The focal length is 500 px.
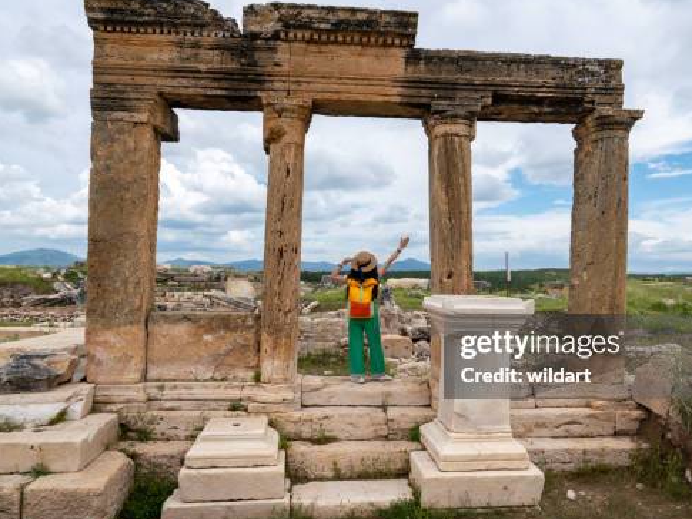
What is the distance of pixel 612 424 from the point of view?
18.3ft

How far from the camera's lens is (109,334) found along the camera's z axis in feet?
18.5

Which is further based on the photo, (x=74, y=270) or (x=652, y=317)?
(x=74, y=270)

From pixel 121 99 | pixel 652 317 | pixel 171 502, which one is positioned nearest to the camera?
pixel 171 502

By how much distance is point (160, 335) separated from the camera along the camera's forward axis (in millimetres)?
5850

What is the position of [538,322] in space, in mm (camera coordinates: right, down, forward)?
(3274, 1078, 8378)

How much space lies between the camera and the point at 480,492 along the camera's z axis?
174 inches

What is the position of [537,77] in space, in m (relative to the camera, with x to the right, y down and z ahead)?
(2.31, -2.19, 5.95)

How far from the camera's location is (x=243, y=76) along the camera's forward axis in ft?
19.1

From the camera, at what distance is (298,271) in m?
5.83

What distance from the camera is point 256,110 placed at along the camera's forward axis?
20.5 feet

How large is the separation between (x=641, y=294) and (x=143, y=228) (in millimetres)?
13174

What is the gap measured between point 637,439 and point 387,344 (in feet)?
16.6

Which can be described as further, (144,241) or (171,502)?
(144,241)

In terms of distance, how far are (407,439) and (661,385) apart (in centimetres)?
287

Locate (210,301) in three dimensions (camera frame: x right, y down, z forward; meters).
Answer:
(-3.93, 1.23, 14.76)

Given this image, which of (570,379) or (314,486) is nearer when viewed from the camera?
(314,486)

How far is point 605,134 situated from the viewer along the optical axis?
5.99m

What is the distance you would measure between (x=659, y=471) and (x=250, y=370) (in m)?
4.52

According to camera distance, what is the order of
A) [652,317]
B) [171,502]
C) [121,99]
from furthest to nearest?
[652,317] → [121,99] → [171,502]

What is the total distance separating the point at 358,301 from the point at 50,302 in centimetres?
1694

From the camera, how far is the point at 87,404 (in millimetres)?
5312

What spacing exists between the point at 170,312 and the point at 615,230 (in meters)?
5.41
